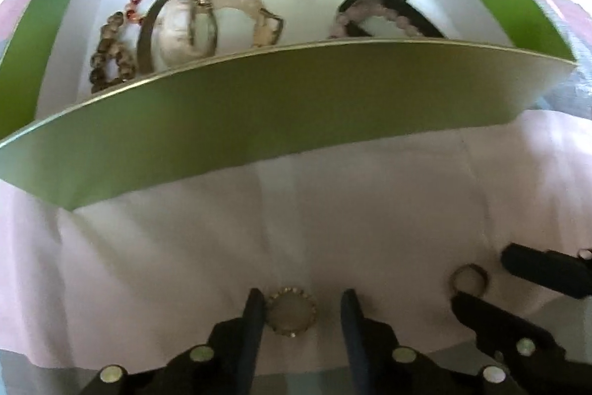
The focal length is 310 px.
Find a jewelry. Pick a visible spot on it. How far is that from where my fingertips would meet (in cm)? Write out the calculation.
Where the fingertips would meet: at (300, 299), depth ≈ 13.1 cm
Jewelry: at (291, 311), depth ≈ 12.8 cm
Ahead = object depth - fingertip depth = 12.8 - 13.1 = -0.3 cm
Right of the fingertips ≈ -0.4 cm
Down from the fingertips ≈ 0.5 cm
Distance = sqrt(ahead^2 + right^2 + down^2) = sqrt((-0.3)^2 + (-0.4)^2 + 0.5^2) = 0.7 cm
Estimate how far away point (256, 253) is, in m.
0.132
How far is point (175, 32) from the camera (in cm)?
11.7
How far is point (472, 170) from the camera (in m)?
0.150
